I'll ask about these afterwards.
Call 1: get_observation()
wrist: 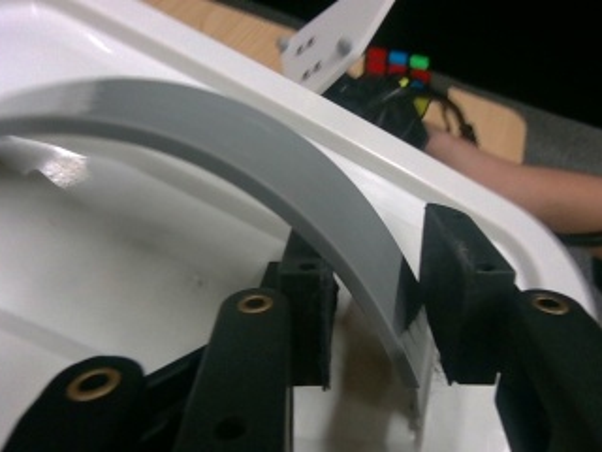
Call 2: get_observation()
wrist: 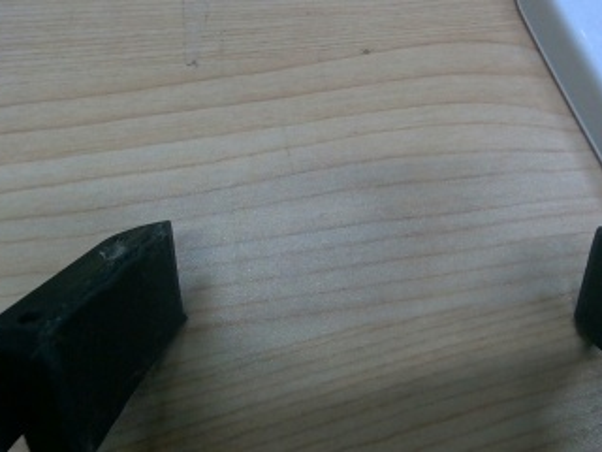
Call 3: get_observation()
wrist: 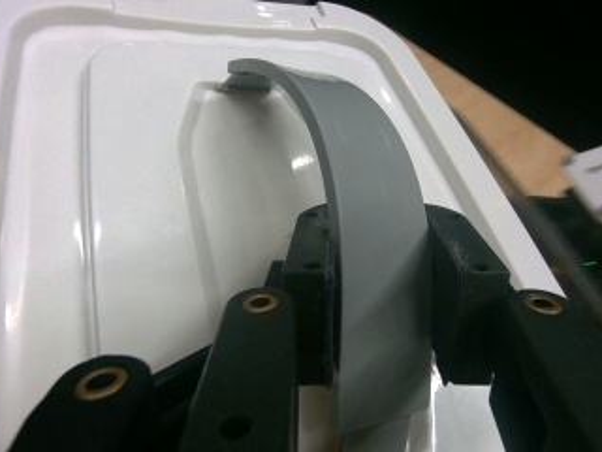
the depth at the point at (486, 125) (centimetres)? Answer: 50.9
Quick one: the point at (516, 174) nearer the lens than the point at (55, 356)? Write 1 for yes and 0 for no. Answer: 0
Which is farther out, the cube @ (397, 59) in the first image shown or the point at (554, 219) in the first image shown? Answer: cube @ (397, 59) in the first image shown
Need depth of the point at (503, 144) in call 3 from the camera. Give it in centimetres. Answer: 48.6
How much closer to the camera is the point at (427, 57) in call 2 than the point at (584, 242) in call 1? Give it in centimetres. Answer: 15.8
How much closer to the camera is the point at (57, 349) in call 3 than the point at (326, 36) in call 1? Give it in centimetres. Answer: 11.2
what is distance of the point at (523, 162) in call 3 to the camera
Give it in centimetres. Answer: 46.7
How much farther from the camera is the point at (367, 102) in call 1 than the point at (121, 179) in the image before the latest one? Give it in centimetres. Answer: 9.1
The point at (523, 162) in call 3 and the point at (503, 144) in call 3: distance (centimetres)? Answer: 3.6
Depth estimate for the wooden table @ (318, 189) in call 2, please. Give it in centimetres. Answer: 10.9
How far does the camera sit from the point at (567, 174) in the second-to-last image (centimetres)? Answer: 10.5
